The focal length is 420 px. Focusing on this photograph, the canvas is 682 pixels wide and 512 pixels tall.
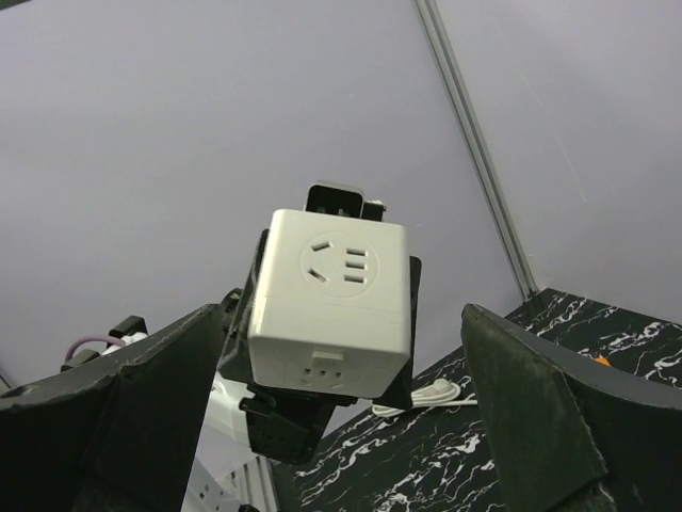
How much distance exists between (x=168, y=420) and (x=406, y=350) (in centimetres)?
8.2

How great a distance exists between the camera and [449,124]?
0.912 meters

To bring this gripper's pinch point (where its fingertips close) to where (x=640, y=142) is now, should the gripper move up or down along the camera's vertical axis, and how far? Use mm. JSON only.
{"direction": "up", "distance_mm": 192}

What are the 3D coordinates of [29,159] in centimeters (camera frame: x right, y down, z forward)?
(-52.9, -16.9, 69.1)

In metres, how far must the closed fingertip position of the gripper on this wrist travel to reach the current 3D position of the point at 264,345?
0.029

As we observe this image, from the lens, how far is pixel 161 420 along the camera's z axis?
10.1cm

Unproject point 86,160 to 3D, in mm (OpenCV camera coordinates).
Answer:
(-448, -173, 716)

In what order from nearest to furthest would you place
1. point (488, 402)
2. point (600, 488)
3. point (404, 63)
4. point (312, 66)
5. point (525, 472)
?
point (600, 488) → point (525, 472) → point (488, 402) → point (312, 66) → point (404, 63)

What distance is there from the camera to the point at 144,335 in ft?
1.538

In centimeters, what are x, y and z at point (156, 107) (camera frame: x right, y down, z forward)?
(-33.7, -27.3, 73.7)

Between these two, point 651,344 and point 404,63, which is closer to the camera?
point 651,344

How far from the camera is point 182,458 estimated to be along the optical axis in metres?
0.113

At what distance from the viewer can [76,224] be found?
72.5cm

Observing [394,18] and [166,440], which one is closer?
[166,440]

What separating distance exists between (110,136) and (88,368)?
763 millimetres

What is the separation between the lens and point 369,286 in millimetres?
161

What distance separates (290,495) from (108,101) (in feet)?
2.516

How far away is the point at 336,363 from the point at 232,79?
745 mm

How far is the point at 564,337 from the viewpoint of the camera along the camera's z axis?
0.802 metres

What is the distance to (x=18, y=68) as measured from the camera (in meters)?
0.669

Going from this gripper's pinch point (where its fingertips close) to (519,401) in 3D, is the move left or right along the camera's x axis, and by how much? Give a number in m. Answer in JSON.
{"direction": "right", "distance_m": 0.044}

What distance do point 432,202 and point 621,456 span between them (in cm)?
89.2

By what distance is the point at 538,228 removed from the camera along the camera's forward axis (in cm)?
90.5

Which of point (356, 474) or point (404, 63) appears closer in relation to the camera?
point (356, 474)

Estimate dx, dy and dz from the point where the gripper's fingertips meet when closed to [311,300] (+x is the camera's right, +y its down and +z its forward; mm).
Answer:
(-11, -5, 6)

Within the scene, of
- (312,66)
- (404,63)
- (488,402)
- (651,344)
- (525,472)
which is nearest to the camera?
(525,472)

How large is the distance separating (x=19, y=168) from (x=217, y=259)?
355 mm
